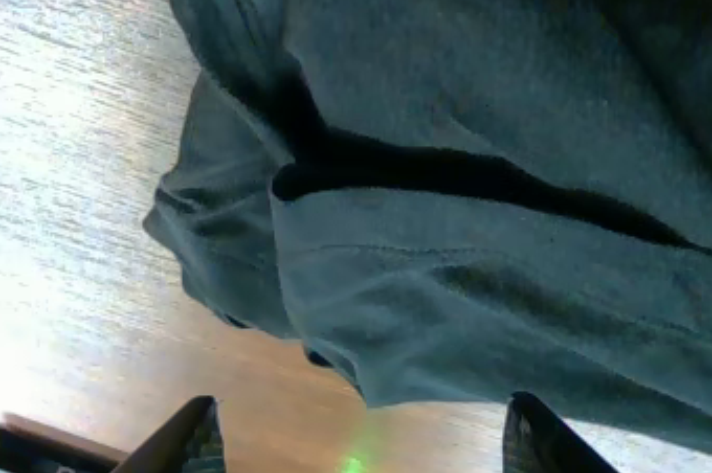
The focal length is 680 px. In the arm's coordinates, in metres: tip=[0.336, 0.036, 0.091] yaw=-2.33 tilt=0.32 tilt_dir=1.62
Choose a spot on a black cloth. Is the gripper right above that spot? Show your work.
Black cloth: at (537, 187)
Spot straight below the gripper: (436, 156)
Error right in the image ~ 0.022 m
Error up in the image ~ -0.006 m
Image right, in the arm's axes = (cos(yaw), sin(yaw)) = (cos(-2.33), sin(-2.33)) = (-0.688, -0.725)
Image up, in the arm's axes = (-sin(yaw), cos(yaw)) = (0.725, -0.688)
Move = error right * image right + error up * image up = 0.022 * (-0.688, -0.725) + (-0.006) * (0.725, -0.688) = (-0.019, -0.012) m
New position = tip + move = (0.336, 0.036) + (-0.019, -0.012) = (0.317, 0.024) m
Length of the move = sqrt((-0.019)**2 + (-0.012)**2) = 0.022 m
Lined up (within 0.02 m)? 0.022 >= 0.02, so no
